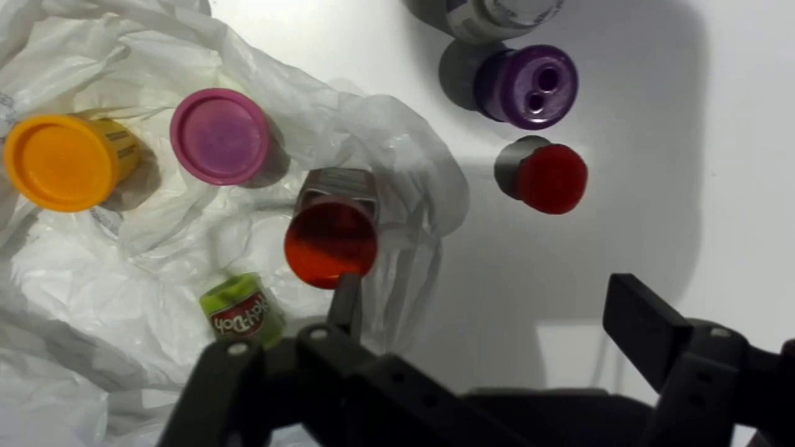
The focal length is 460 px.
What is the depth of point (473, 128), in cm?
31.0
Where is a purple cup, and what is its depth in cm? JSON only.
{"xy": [528, 87], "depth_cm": 24.8}
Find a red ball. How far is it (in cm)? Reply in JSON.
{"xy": [551, 179], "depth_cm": 28.7}
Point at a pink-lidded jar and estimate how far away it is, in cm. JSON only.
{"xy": [219, 136], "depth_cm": 24.5}
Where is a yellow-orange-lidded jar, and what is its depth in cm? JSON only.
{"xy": [60, 163], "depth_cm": 23.9}
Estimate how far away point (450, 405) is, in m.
0.083
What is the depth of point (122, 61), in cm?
25.1
